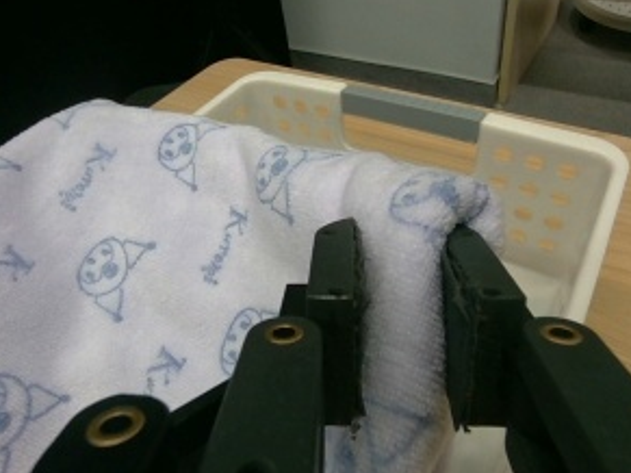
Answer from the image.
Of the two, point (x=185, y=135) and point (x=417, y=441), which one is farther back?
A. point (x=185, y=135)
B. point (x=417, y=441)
A
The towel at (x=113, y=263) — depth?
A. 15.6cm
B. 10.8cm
A
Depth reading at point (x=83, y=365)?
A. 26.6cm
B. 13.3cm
B
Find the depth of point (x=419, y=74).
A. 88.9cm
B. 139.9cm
B
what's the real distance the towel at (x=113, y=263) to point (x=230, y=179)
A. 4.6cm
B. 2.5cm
A
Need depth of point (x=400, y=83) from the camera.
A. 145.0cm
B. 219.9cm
A
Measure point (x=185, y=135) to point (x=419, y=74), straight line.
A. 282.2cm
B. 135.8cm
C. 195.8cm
B
